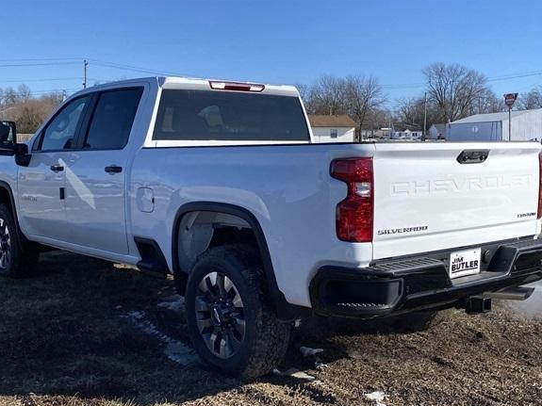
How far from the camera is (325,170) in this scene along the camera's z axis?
3229 millimetres

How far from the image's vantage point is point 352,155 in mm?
3179

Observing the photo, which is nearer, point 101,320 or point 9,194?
point 101,320

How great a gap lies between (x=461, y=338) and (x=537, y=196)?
1.28 meters

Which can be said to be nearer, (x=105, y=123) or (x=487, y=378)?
(x=487, y=378)

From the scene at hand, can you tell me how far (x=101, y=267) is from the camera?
7321 mm

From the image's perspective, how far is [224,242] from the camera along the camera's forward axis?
173 inches

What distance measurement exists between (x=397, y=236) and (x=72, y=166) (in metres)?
3.29

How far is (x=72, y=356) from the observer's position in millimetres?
4363

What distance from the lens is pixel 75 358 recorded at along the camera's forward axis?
14.2 ft

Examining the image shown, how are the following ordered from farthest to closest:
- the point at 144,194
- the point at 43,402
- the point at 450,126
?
the point at 450,126 > the point at 144,194 > the point at 43,402

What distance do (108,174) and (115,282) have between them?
6.75 feet

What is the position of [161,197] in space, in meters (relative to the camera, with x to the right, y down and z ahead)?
(-0.80, -0.04, 4.39)

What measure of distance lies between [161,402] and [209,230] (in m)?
1.36

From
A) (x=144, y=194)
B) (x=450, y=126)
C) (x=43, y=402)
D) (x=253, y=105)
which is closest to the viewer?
(x=43, y=402)

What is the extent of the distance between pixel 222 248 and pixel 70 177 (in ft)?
7.09

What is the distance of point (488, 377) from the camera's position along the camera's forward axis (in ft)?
12.9

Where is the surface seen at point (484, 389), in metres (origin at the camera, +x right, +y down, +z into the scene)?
(1.32, 1.15, 3.72)

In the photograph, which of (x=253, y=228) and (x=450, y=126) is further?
(x=450, y=126)

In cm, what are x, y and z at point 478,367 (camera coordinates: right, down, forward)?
(141, 112, 410)

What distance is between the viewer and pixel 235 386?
3.78 m

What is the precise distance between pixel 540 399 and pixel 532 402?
8cm

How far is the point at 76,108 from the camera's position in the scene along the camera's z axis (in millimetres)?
5805
